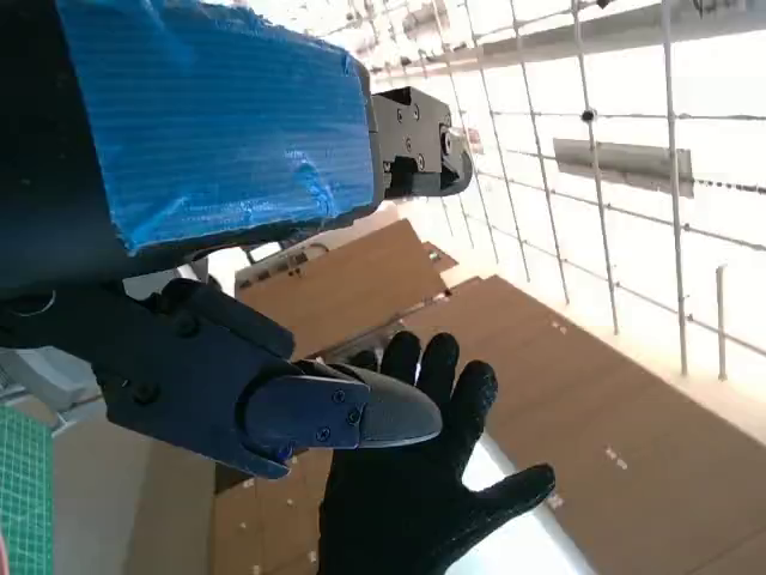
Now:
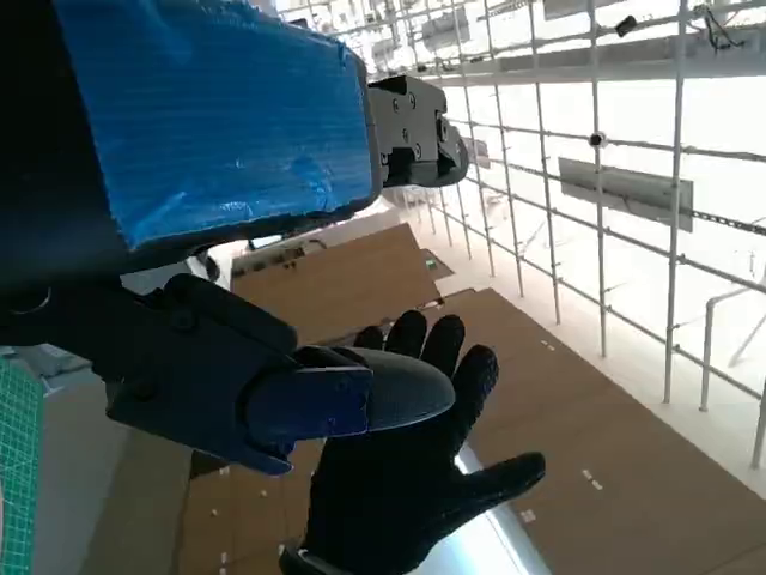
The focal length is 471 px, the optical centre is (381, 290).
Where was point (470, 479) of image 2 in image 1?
[478, 498]
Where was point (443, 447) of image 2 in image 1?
[447, 466]
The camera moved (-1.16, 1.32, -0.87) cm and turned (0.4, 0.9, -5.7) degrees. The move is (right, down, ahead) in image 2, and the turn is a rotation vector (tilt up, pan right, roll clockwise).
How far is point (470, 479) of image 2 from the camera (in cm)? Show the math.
In image 1: (478, 498)
Lens distortion: small
With the camera's turn undone = (478, 498) rotated by (-0.4, -0.9, 5.7) degrees = (449, 510)
Parallax in y = 510 - 479 = 31 px
Pixels from centre = 510 - 290 = 220 px
Depth = (focal length * move down - pixels from centre * move ahead) / parallax = (471 * 1.32 - 220 * (-0.87)) / 31 = (621.72 - (-191.4)) / 31 = 813.12 / 31 = 26.2 cm
